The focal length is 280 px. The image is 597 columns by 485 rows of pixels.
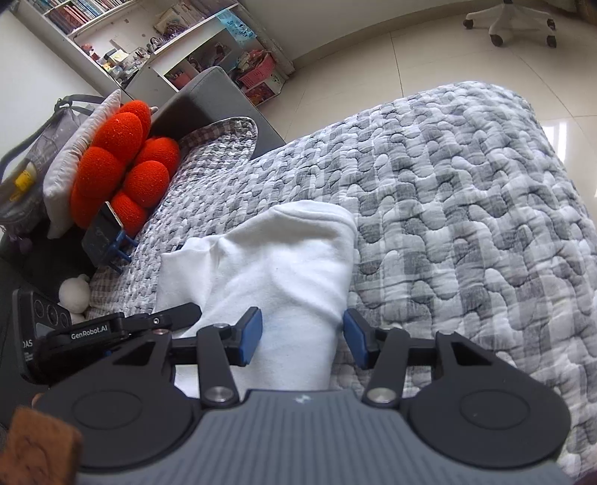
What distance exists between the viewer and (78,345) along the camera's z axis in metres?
0.143

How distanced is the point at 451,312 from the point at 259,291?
0.115m

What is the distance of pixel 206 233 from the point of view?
0.347 metres

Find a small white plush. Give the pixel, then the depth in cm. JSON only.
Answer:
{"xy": [75, 291], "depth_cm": 58.2}

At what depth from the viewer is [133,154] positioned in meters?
0.577

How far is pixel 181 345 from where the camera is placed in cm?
8.4

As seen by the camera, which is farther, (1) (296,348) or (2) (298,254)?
(2) (298,254)

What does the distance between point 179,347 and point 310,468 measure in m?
0.063

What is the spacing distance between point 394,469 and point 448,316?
0.124 m

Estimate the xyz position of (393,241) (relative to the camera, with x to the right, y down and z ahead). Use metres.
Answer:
(0.065, -0.005, 0.186)

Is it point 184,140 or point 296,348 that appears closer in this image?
point 296,348

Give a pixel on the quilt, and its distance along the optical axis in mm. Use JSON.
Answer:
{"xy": [466, 223], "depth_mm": 159}

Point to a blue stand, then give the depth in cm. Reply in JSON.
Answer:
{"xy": [102, 238], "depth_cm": 50.2}

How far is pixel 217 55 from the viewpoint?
1.509 meters

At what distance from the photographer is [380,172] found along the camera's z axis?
0.226 m

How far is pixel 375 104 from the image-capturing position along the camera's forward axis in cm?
103.7

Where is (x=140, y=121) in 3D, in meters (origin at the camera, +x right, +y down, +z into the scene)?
(-0.402, -0.317, 0.560)

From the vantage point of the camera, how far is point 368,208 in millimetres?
214

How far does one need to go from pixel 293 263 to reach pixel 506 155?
0.184 metres

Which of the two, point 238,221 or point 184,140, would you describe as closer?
point 238,221
